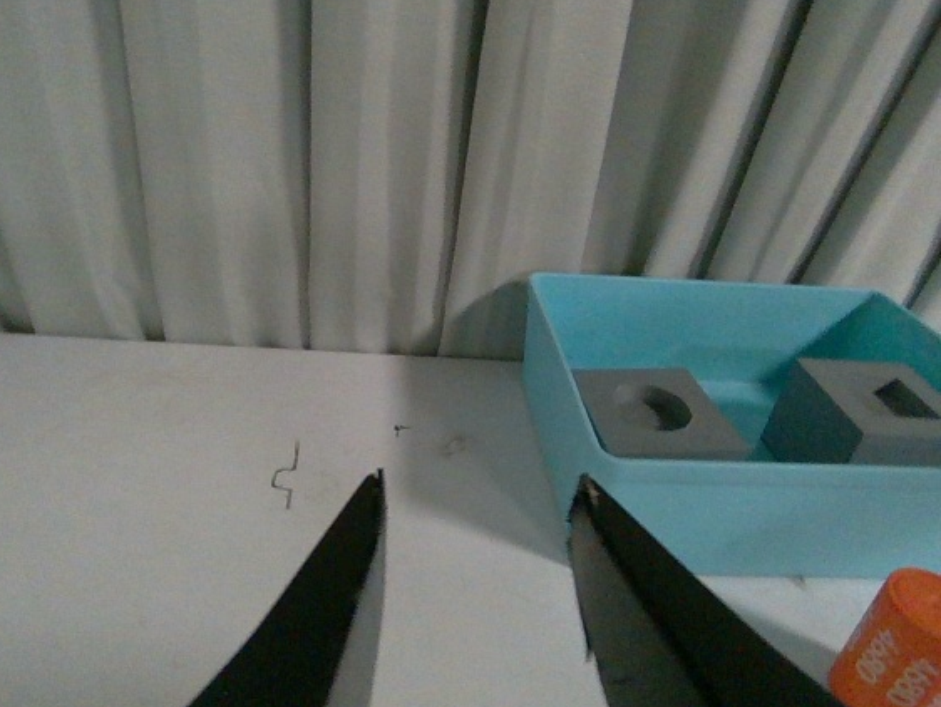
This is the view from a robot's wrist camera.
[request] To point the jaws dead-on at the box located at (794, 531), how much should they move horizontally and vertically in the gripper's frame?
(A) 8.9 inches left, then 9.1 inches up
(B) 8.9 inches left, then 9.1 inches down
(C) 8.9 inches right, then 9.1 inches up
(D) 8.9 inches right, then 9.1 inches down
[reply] (D) 8.9 inches right, then 9.1 inches down
